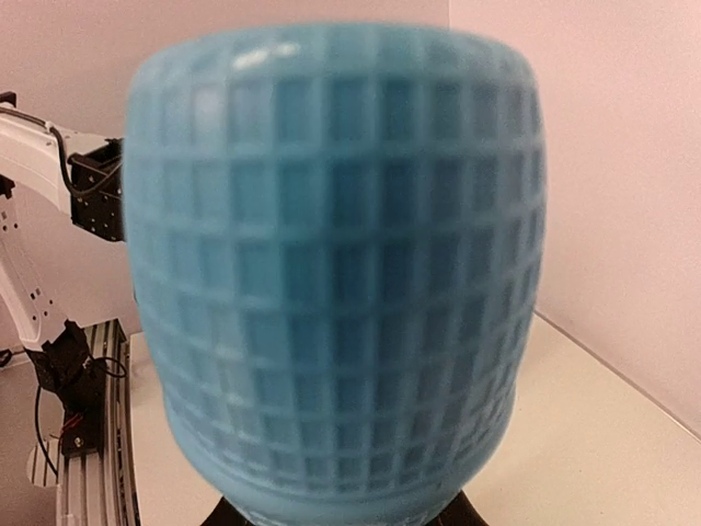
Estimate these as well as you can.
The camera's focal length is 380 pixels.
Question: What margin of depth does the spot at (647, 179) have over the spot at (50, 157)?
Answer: roughly 17.4 centimeters

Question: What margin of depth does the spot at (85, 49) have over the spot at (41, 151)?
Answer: roughly 18.7 centimeters

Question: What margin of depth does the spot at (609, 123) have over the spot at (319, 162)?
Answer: roughly 38.9 centimeters

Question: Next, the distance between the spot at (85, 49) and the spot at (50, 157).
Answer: roughly 34.3 centimeters

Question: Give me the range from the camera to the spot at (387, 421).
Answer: roughly 5.3 centimeters

